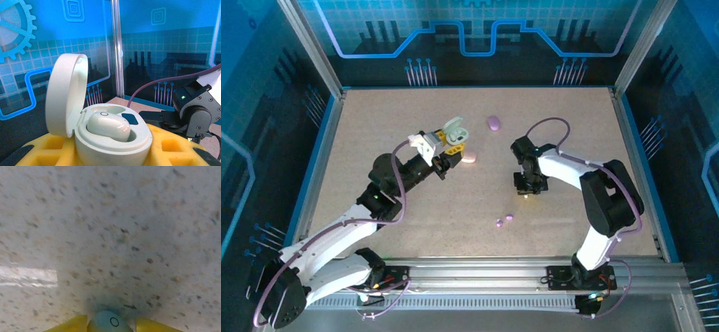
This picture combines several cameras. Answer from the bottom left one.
In this picture, how far from the camera is the mint earbud located at (110, 326) (millimetres)? Just the number.
Answer: 88
Depth check: which is nearer the camera, the point at (39, 330) or the table located at (98, 193)?
Answer: table located at (98, 193)
What depth does the camera see the point at (92, 328) at (millimetres)? Just the number.
Answer: 89
How far is the point at (39, 330) to the point at (4, 303) (millimetres)? Just the number.
Answer: 20
The point at (16, 301) — depth (millimetres)? Just the number.
Answer: 96
How far from the camera would you say the point at (18, 195) is (millimetres)? Just the number.
Answer: 79
